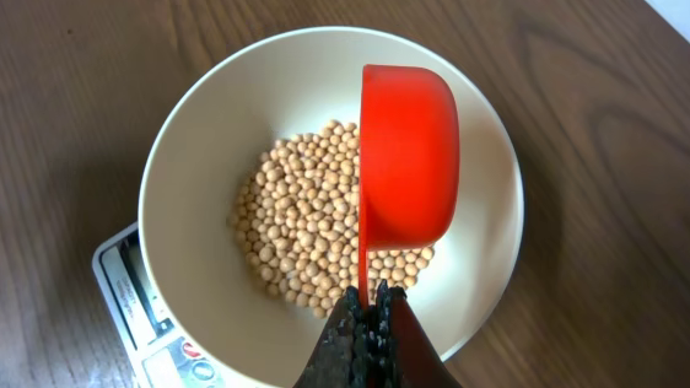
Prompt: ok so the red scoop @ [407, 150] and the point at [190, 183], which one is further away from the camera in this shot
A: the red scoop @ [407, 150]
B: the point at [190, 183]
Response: B

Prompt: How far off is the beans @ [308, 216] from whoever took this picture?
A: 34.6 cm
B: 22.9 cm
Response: B

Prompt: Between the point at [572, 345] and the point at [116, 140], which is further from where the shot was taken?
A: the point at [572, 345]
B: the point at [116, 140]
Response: B

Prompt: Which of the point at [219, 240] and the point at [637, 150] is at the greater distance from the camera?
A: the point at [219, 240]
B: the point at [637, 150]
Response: B

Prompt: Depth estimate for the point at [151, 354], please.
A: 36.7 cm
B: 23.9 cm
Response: B

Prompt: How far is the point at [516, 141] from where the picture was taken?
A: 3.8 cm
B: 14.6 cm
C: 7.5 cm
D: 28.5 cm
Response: D

